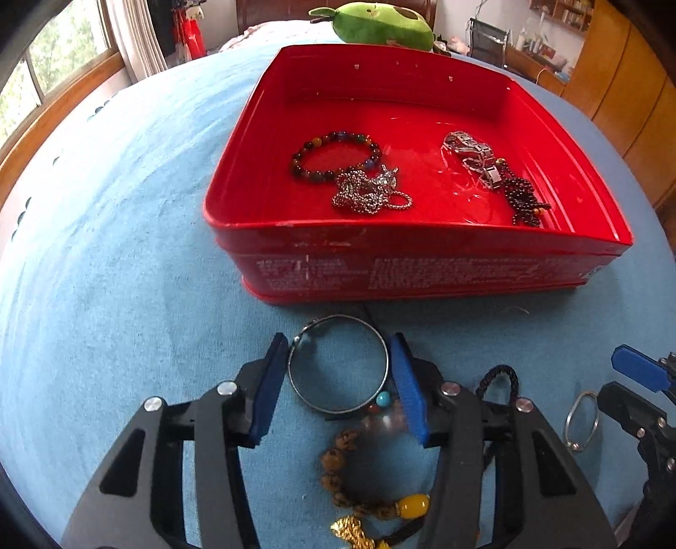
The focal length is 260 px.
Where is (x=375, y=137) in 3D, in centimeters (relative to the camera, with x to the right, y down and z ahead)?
(3.1, -12.1, 19.9)

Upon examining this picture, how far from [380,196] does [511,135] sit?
0.674 ft

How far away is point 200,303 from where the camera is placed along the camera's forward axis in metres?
0.131

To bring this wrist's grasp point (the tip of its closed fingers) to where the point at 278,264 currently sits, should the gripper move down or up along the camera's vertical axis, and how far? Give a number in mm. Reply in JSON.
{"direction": "up", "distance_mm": 40}

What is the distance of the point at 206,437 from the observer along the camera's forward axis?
0.051m

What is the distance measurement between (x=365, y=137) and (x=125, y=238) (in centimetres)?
20.8

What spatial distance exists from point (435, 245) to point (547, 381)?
129 millimetres

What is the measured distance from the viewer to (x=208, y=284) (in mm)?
136

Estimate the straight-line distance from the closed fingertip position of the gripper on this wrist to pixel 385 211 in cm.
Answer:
8.8

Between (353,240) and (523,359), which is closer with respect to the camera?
(353,240)

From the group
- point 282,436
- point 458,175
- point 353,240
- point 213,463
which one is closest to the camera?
point 213,463

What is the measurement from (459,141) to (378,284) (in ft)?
0.536

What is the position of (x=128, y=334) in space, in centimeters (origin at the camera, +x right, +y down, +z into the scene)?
(-13.2, 3.5, 12.0)

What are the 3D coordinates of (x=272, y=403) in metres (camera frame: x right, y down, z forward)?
(-0.025, 0.046, 0.085)

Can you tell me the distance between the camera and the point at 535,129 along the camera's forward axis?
6.73 inches

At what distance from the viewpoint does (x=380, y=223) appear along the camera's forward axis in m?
0.075

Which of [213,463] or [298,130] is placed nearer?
[213,463]

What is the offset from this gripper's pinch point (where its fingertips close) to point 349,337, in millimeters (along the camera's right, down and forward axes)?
(5, -5, -3)

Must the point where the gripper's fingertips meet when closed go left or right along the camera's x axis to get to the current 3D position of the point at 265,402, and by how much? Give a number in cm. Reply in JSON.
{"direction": "left", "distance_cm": 2.5}

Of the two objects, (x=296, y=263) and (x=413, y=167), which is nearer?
(x=296, y=263)

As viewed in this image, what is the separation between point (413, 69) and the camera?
193mm

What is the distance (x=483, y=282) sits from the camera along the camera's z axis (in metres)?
0.117

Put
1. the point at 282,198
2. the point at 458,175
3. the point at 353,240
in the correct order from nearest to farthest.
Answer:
1. the point at 353,240
2. the point at 282,198
3. the point at 458,175

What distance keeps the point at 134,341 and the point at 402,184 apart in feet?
0.684

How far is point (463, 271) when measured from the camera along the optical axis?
0.344 feet

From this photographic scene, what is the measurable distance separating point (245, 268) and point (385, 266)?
0.180 feet

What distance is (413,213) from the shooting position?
16.3cm
